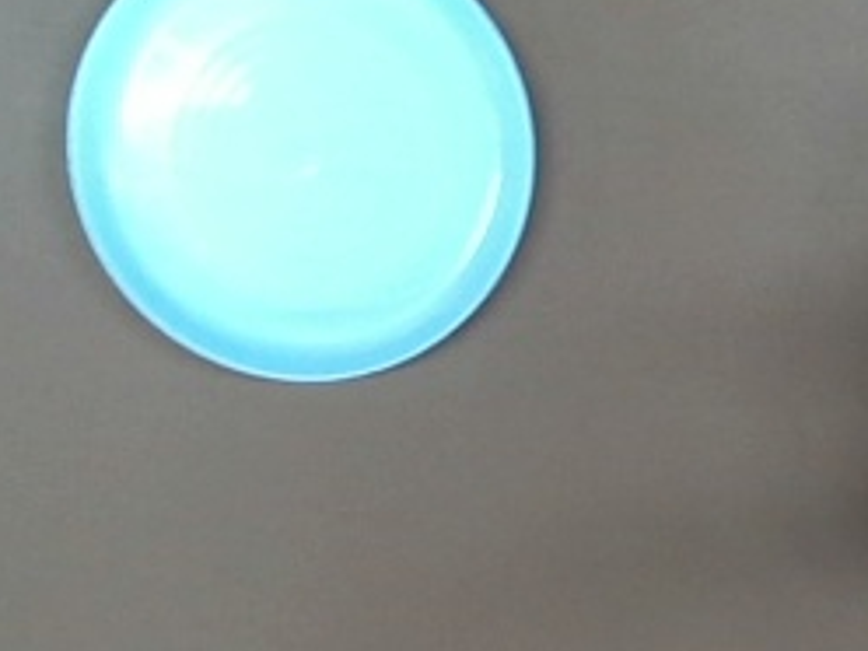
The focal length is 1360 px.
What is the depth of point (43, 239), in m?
0.561
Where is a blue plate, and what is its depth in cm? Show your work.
Position in the image: (299, 103)
Edge pixels: (68, 148), (533, 148)
Span in pixels = 533 - 68 = 465 px
Physical span: about 18.8 cm
Distance = focal length * physical span / span in pixels = 1360 * 18.8 / 465 = 55.0 cm
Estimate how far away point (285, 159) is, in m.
0.562
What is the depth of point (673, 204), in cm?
59.6
